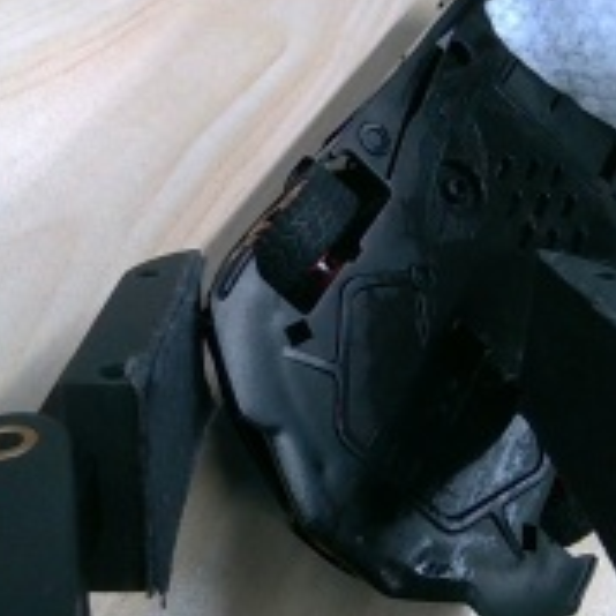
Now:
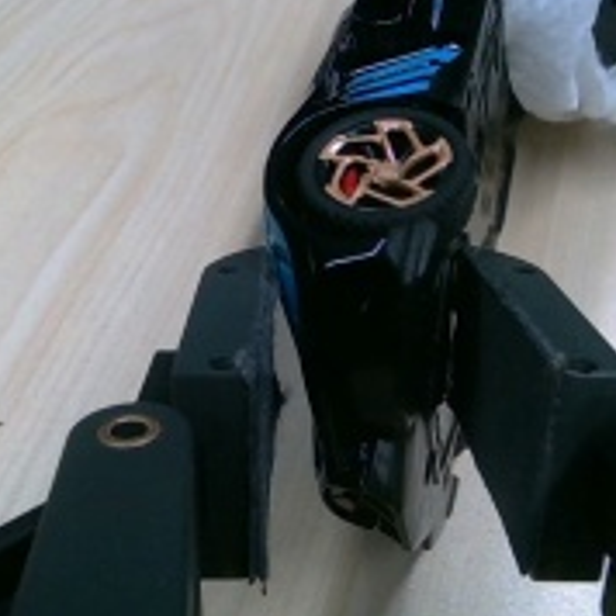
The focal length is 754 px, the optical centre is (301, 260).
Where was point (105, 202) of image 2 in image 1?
[265, 91]
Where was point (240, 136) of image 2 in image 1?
hidden
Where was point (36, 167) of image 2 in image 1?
[195, 28]
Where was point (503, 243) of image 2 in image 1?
out of view
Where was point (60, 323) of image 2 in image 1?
[212, 204]
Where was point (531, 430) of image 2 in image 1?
on the gripper
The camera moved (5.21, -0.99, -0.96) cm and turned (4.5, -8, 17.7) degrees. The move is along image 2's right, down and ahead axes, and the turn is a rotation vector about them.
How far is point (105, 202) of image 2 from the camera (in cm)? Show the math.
Match in image 1: (265, 91)
Lens distortion: small
Without the rotation = (265, 91) rotated by (-4.5, 8, -17.7) degrees = (329, 154)
Shift in x = 329 - 105 = 224 px
Pixels from centre = 329 - 301 = 28 px
Depth = (focal length × move right - pixels from centre × move ahead) / shift = (754 × 5.21 - 28 × (-0.96)) / 224 = (3928.34 - (-26.88)) / 224 = 3955.22 / 224 = 17.7 cm
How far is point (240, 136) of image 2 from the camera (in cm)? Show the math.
Match in image 1: hidden, so can't triangulate
Depth by eye ≈ 19.3 cm
